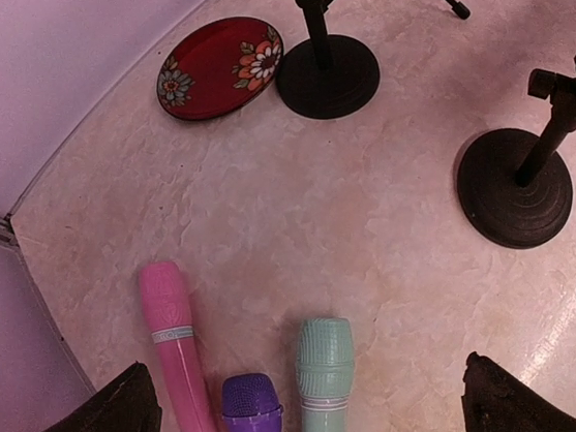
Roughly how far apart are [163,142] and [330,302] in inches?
10.12

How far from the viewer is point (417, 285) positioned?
287 mm

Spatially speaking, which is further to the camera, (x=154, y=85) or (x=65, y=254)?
(x=154, y=85)

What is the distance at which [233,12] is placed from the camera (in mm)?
446

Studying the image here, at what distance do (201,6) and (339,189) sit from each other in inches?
14.66

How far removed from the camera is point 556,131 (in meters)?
0.182

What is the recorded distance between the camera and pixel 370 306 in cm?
29.2

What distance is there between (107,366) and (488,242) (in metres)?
0.390

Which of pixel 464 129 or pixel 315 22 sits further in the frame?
pixel 464 129

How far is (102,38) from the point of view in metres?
0.418

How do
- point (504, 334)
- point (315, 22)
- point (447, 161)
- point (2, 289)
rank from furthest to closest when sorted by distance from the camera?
point (2, 289)
point (447, 161)
point (315, 22)
point (504, 334)

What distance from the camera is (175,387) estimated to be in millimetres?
274

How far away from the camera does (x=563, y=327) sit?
9.48 inches

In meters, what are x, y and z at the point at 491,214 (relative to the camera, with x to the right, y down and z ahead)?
(0.172, 0.000, 0.277)

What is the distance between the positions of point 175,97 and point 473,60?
34.2cm

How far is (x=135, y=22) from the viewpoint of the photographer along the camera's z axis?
0.438 meters

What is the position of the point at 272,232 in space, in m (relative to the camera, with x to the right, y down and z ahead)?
(-0.014, 0.015, 0.333)

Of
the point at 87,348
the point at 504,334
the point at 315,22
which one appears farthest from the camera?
the point at 87,348

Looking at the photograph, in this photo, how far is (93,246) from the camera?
380 mm

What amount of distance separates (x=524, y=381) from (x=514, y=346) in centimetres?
3.3

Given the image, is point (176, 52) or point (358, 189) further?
point (176, 52)

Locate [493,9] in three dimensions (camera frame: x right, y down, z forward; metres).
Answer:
(0.254, -0.256, 0.353)

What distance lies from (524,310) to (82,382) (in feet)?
1.529
